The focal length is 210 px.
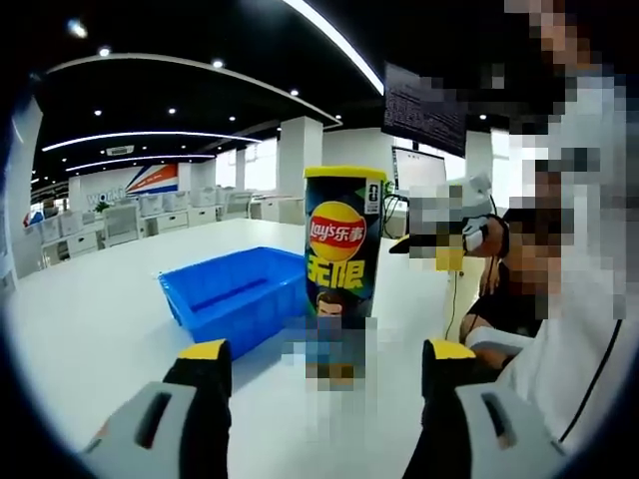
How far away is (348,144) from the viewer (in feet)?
15.167

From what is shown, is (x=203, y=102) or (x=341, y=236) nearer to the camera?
(x=341, y=236)

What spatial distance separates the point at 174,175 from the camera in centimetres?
527.8

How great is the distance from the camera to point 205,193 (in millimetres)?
2253

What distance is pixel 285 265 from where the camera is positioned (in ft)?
1.263

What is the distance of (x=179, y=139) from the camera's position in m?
4.260

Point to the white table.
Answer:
(90, 329)

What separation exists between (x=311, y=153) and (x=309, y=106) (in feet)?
3.381

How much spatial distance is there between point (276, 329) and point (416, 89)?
106.2cm

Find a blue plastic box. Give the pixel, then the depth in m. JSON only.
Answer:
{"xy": [233, 294], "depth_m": 0.355}

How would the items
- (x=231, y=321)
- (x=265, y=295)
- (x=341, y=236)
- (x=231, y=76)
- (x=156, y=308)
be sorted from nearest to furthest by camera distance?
(x=341, y=236) → (x=231, y=321) → (x=265, y=295) → (x=156, y=308) → (x=231, y=76)

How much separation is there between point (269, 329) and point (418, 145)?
42.02 inches

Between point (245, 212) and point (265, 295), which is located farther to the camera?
point (245, 212)

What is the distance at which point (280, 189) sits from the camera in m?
4.513

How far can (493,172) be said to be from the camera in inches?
118.44

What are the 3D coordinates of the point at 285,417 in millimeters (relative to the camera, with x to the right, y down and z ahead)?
(-38, 159, 141)

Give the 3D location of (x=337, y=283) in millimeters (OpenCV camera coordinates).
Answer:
(9, 31, 162)

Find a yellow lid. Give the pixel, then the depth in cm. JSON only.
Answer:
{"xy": [344, 173], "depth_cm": 14.1}

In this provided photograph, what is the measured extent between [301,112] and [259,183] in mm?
2341

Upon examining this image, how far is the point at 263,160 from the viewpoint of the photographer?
5324 mm
